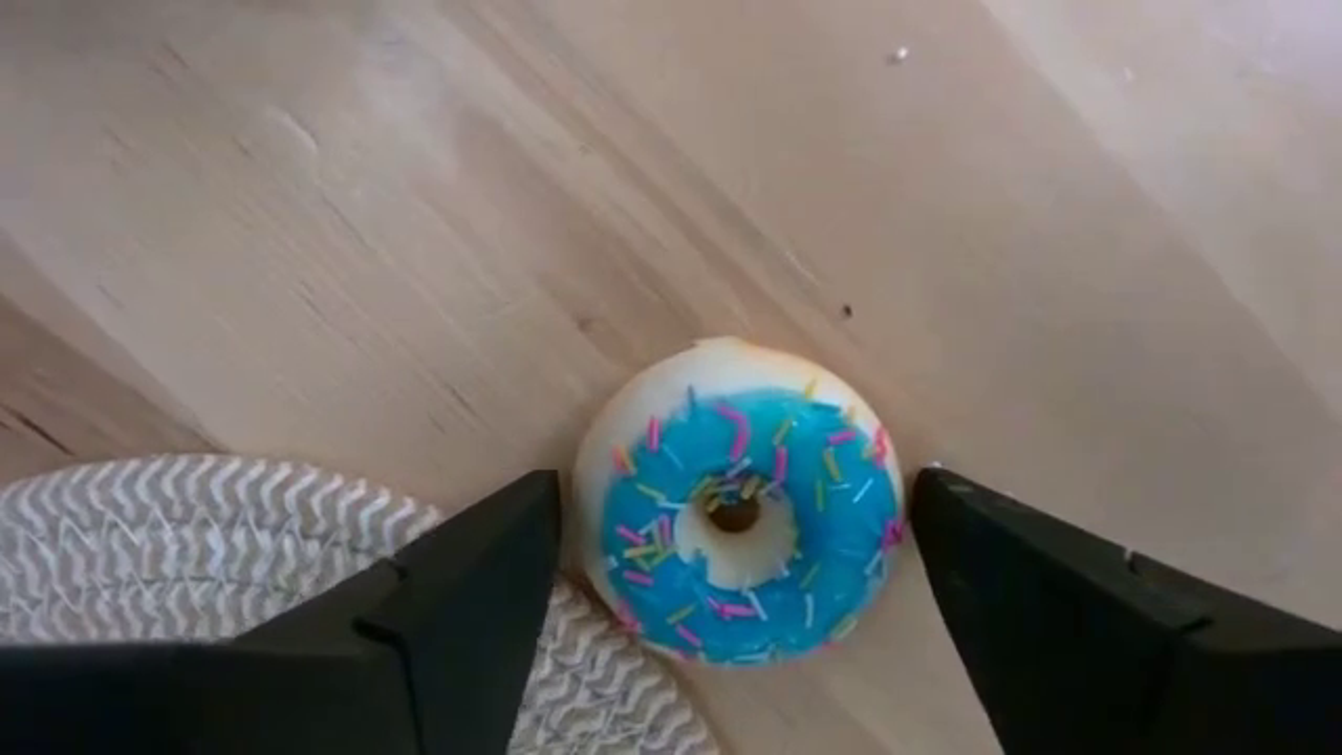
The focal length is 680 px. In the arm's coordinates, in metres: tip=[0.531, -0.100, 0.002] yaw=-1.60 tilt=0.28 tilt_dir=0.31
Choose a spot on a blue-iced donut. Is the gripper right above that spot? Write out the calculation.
Blue-iced donut: at (739, 527)
Going straight down, the gripper lands at: (750, 496)
Offset right in the image ≈ -0.002 m
Offset up in the image ≈ -0.002 m
Image right, in the arm's axes = (cos(yaw), sin(yaw)) = (cos(-1.60), sin(-1.60)) = (-0.029, -1.000)
Image up, in the arm's axes = (-sin(yaw), cos(yaw)) = (1.000, -0.029)
Move = offset right × image right + offset up × image up = -0.002 × (-0.029, -1.000) + (-0.002) × (1.000, -0.029) = (-0.002, 0.002) m
New position = tip + move = (0.531, -0.100) + (-0.002, 0.002) = (0.529, -0.098) m
Length of the move = √((-0.002)² + 0.002²) = 0.003 m
Lined up (within 0.02 m)? 0.003 < 0.02, so yes
